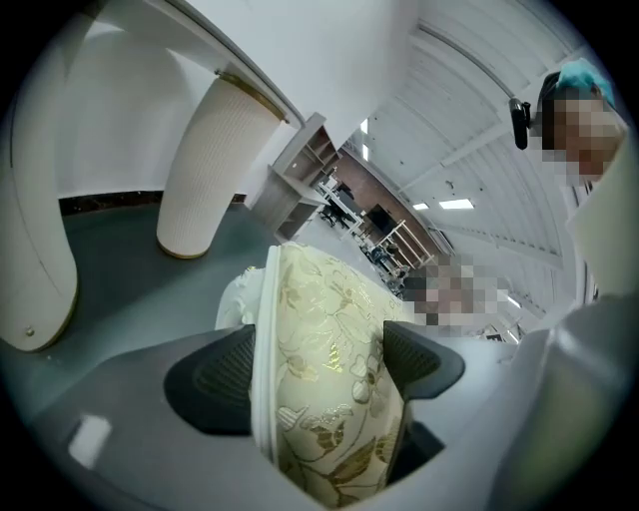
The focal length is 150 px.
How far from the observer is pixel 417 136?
236.7 cm

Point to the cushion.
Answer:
(329,339)

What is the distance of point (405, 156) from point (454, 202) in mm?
1810

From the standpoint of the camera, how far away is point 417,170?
3516 mm

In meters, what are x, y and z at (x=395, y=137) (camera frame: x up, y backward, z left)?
(2.977, -3.032, -1.970)

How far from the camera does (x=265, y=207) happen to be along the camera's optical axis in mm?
1363

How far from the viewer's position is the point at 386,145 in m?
3.706

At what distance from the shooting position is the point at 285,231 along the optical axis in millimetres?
1920

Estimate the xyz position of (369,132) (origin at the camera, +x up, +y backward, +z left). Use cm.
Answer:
(372.4, -375.0, -156.9)

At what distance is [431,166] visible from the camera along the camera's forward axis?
282.8 cm

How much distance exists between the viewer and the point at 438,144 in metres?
2.054

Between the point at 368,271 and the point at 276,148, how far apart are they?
2.817 meters

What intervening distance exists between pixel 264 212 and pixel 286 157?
54.5 cm

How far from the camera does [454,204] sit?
3.013m

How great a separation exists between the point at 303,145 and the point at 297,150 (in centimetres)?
6.7
